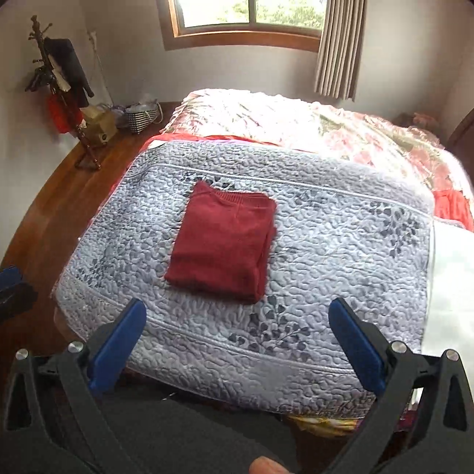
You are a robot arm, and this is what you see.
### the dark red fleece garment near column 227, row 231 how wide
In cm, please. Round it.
Around 23 cm.

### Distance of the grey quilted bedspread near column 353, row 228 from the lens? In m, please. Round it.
Around 0.55 m.

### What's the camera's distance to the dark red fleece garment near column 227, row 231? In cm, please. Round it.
Around 55 cm.

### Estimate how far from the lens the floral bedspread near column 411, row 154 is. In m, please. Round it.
Around 0.95 m.

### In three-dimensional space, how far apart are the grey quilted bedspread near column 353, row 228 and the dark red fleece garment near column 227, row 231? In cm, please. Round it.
Around 34 cm.

